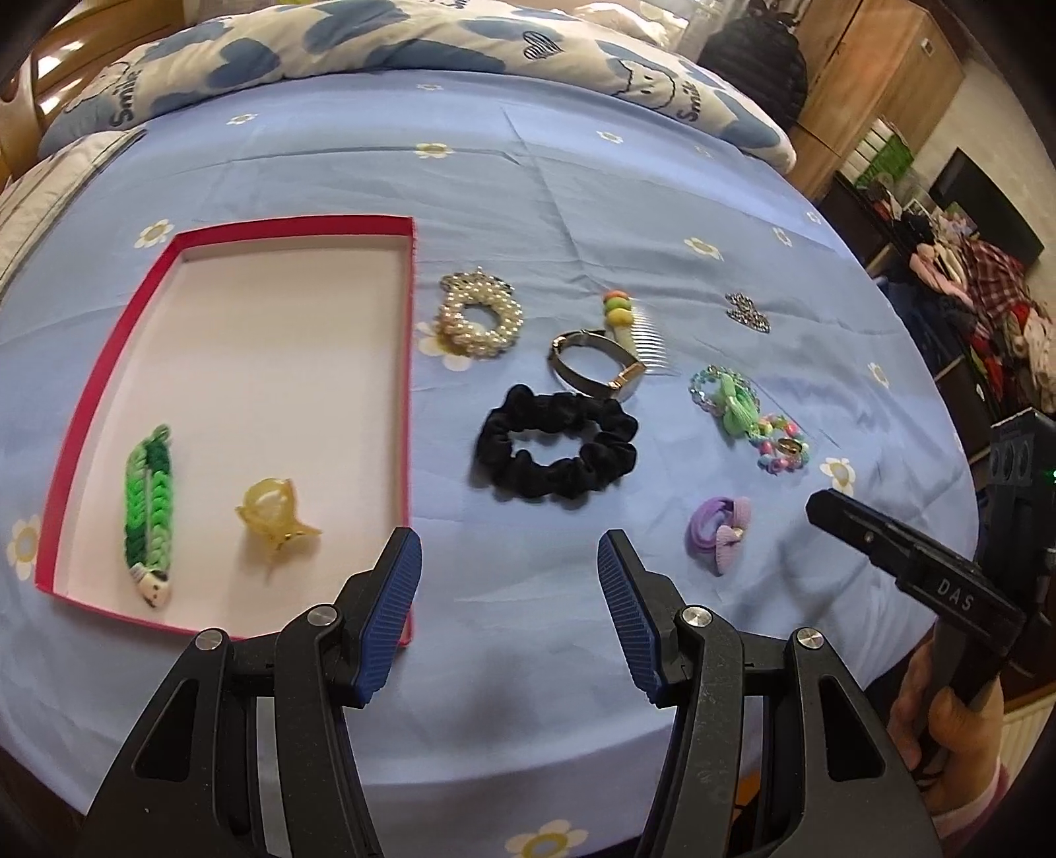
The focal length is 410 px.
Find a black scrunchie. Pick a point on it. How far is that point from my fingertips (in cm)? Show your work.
Where the fingertips would meet: pixel (509, 541), depth ≈ 13.1 cm
Black scrunchie: pixel (606, 457), depth ≈ 21.1 cm
Forward = object depth − fingertip depth = 21.1 − 13.1 = 8.0 cm
Right of the fingertips ≈ 5.1 cm
Down from the fingertips ≈ -2.3 cm
Total distance = √(forward² + right² + down²) = √(8.0² + 5.1² + (-2.3)²) = 9.8 cm
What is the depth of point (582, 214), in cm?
37.1
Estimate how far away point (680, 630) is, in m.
0.074
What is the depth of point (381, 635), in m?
0.080
